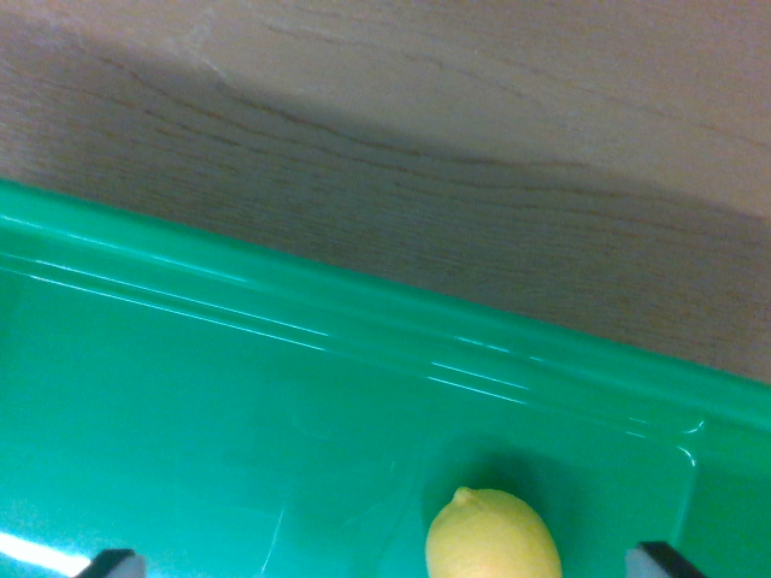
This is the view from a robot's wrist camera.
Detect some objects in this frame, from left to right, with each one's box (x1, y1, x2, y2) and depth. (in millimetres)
1. green plastic tray: [0, 183, 771, 578], 326 mm
2. yellow lemon: [426, 488, 561, 578], 287 mm

